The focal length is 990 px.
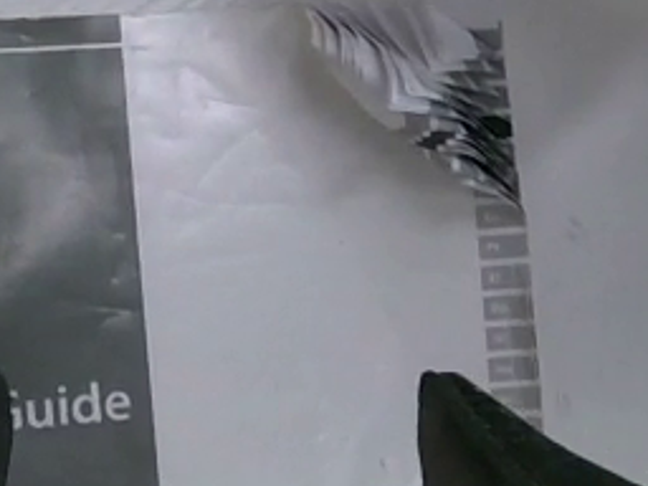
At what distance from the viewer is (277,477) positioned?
250mm

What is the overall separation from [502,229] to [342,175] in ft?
0.165

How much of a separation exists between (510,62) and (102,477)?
171 millimetres

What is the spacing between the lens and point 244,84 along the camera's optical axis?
0.901 ft

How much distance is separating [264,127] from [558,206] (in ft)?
0.300

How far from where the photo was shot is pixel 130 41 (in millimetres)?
266

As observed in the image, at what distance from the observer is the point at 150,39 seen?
268 mm

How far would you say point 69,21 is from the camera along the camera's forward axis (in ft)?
0.858

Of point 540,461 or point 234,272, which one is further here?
point 234,272

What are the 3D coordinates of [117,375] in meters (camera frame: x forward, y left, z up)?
(0.240, 0.051, -0.033)

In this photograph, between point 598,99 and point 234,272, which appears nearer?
point 234,272

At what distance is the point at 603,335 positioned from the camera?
295 mm

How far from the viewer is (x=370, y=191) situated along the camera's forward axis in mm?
280

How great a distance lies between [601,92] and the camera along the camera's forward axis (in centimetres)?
31.2

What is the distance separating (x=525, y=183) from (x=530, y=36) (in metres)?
0.047

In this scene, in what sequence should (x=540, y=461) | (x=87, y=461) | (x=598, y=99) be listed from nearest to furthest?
(x=540, y=461), (x=87, y=461), (x=598, y=99)

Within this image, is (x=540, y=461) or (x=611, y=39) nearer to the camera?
(x=540, y=461)

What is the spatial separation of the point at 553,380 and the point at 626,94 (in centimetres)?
9.4

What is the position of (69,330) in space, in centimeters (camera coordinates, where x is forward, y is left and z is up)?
(24.1, 6.3, -2.2)

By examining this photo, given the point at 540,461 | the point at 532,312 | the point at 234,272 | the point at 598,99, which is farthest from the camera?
the point at 598,99

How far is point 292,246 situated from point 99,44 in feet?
0.245

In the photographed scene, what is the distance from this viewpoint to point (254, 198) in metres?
0.269

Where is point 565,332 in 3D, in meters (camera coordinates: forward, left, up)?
(0.291, -0.069, -0.026)
